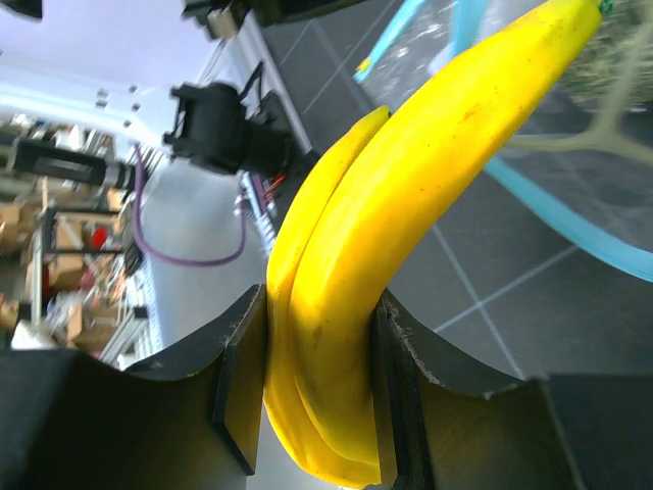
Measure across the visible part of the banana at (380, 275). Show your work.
Physical span ≈ 12.3 cm
Edge pixels: (310, 416), (506, 28)
Span in pixels = √((506 - 310)² + (416 - 28)²) = 435 px
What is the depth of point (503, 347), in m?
0.298
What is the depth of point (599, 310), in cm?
25.7
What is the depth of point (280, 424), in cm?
13.2
